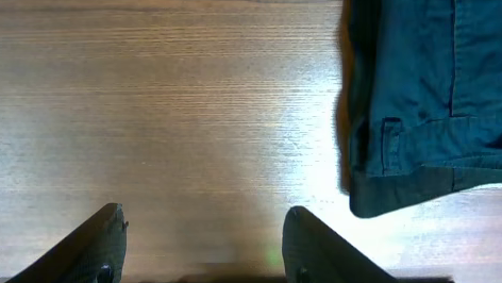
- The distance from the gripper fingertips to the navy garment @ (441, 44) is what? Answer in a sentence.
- The gap between the jaw tips and the navy garment @ (441, 44) is about 23.8cm.
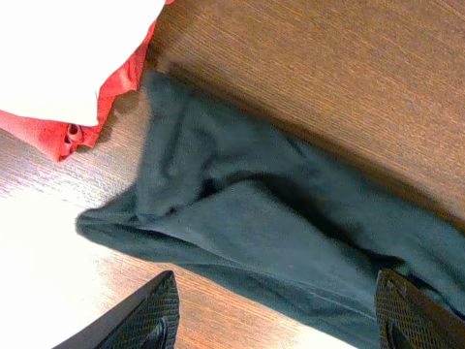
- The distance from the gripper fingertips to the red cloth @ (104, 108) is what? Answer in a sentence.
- The gap between the jaw tips and the red cloth @ (104, 108) is about 26.6cm.
